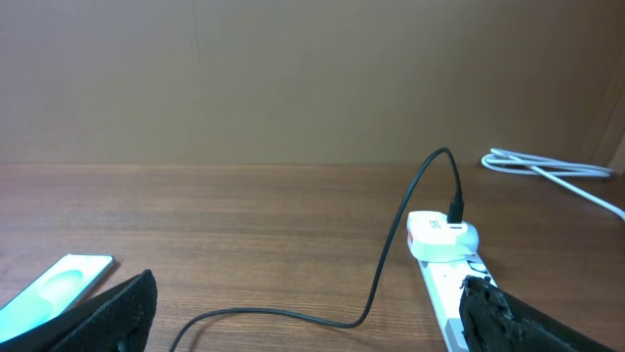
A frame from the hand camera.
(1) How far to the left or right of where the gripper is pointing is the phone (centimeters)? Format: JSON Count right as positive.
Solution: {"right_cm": -26.7}
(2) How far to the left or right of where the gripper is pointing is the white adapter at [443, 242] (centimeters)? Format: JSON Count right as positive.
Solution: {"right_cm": 13.9}
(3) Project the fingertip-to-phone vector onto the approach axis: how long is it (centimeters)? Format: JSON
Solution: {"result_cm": 19.4}
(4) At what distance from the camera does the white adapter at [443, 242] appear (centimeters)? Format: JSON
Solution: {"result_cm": 32.8}
